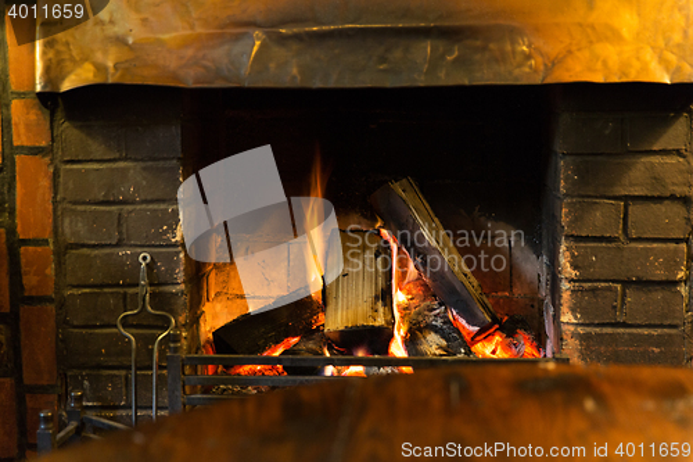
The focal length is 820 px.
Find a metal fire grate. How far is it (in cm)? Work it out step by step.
Pixel: (287, 379)
Edge pixels: (168, 376), (564, 360)
Size in the image = √((564 − 168)² + (376 − 360)²) = 396 px
Real size ≈ 69.6 cm
Distance from the camera = focal length × real size / size in the image = 820 × 69.6 / 396 = 144.1 cm
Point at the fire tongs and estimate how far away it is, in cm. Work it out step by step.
Pixel: (133, 341)
Edge pixels: (135, 425), (144, 253)
Size in the image = √((144 − 135)² + (425 − 253)²) = 172 px
Real size ≈ 31.8 cm
Distance from the camera = focal length × real size / size in the image = 820 × 31.8 / 172 = 151.6 cm
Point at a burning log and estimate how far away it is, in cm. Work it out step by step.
Pixel: (433, 251)
Edge pixels: (386, 186), (485, 325)
Size in the image = √((485 − 386)² + (325 − 186)²) = 171 px
Real size ≈ 35.0 cm
Distance from the camera = focal length × real size / size in the image = 820 × 35.0 / 171 = 167.8 cm
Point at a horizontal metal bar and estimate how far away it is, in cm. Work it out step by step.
Pixel: (344, 361)
Edge pixels: (183, 361), (560, 361)
Size in the image = 560 − 183 = 377 px
Real size ≈ 65.6 cm
Distance from the camera = focal length × real size / size in the image = 820 × 65.6 / 377 = 142.7 cm
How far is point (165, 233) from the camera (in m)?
1.521
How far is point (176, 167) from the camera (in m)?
1.506
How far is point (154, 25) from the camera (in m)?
1.426
